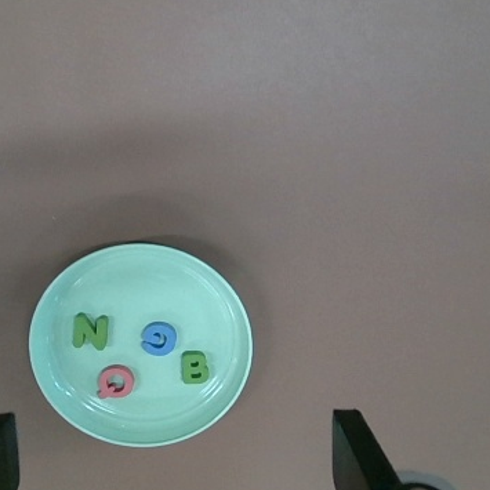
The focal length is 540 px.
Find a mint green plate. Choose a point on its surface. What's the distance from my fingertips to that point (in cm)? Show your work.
Where the fingertips would meet: at (174, 420), depth ≈ 16.4 cm
Mint green plate: at (138, 285), depth ≈ 48.1 cm
Ahead = object depth - fingertip depth = 48.1 - 16.4 = 31.7 cm
Right of the fingertips ≈ -5.3 cm
Down from the fingertips ≈ -0.7 cm
Straight-line distance = √(ahead² + right² + down²) = √(31.7² + (-5.3)² + (-0.7)²) = 32.1 cm
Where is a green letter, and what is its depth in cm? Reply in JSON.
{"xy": [83, 327], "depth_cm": 48.4}
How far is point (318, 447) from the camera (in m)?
0.53
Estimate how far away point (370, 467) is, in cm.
11.6
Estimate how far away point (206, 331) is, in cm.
49.4
